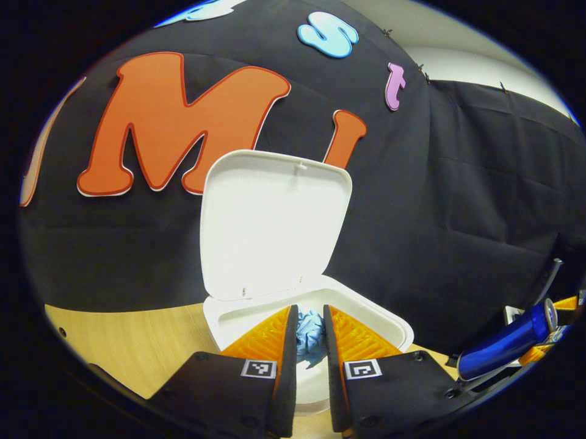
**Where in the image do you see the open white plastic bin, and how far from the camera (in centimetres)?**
x=376, y=317, 24 centimetres

